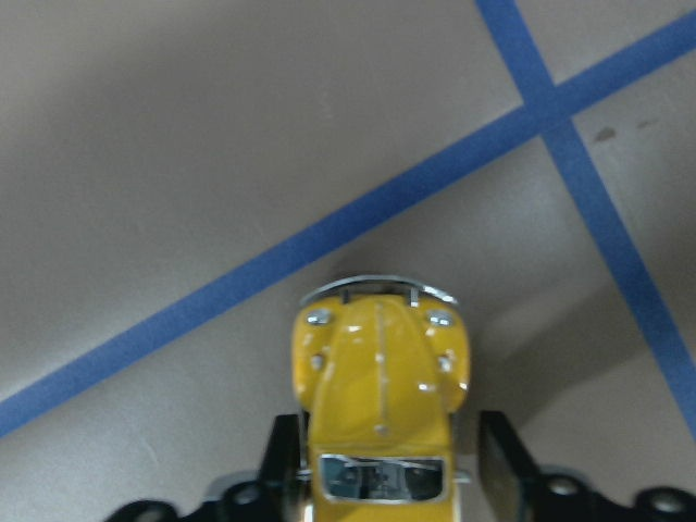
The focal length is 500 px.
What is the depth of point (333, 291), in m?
0.160
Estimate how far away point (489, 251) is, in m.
0.159
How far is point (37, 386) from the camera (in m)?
0.168
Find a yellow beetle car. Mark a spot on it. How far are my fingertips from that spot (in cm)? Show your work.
Where the fingertips would meet: pixel (389, 443), depth ≈ 16.0 cm
Yellow beetle car: pixel (381, 345), depth ≈ 13.9 cm
Forward = object depth − fingertip depth = 13.9 − 16.0 = -2.1 cm
Right of the fingertips ≈ -0.4 cm
Down from the fingertips ≈ -3.5 cm
Total distance = √(forward² + right² + down²) = √((-2.1)² + (-0.4)² + (-3.5)²) = 4.1 cm
